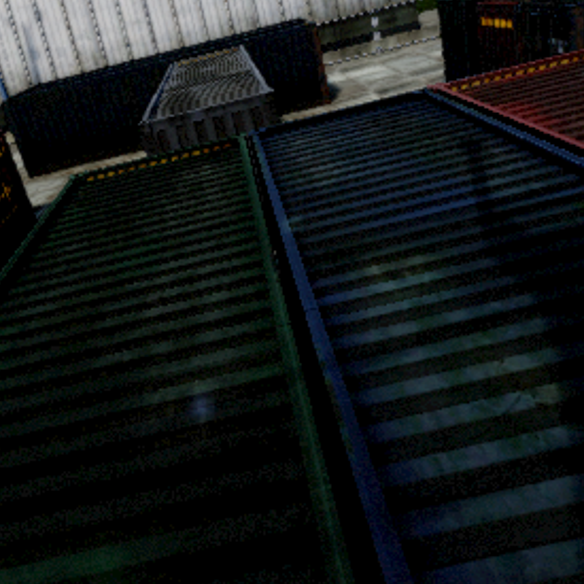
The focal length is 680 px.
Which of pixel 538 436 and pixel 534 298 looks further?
pixel 534 298

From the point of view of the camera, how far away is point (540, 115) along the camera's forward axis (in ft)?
24.7

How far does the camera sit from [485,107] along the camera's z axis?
26.0ft

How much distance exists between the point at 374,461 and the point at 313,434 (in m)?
0.30

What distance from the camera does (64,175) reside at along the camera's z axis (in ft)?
83.4

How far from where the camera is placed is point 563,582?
2.29 metres

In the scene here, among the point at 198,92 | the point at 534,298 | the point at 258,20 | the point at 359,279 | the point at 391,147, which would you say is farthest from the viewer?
the point at 258,20

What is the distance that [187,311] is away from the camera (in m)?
4.86

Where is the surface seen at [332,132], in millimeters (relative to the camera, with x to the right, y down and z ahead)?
(513, -2092, 9040)

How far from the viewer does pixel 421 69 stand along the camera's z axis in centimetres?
2928

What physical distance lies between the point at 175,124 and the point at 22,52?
29212 mm

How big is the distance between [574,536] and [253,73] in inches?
610

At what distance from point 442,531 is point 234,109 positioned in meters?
11.1

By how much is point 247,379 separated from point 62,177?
2342 centimetres

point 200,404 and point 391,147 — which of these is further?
point 391,147

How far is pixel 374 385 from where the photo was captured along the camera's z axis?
11.7 ft

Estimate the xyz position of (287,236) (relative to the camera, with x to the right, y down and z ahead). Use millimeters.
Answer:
(-45, -437, 5452)

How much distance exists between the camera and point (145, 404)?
12.5 feet

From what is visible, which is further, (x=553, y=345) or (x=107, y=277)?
(x=107, y=277)

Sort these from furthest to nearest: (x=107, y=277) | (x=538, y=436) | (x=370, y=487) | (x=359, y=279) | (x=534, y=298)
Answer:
(x=107, y=277)
(x=359, y=279)
(x=534, y=298)
(x=538, y=436)
(x=370, y=487)

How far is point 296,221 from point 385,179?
1131 mm

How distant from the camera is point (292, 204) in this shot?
21.7 ft

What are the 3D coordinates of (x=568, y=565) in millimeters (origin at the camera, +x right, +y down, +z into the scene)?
(924, 925, 2335)
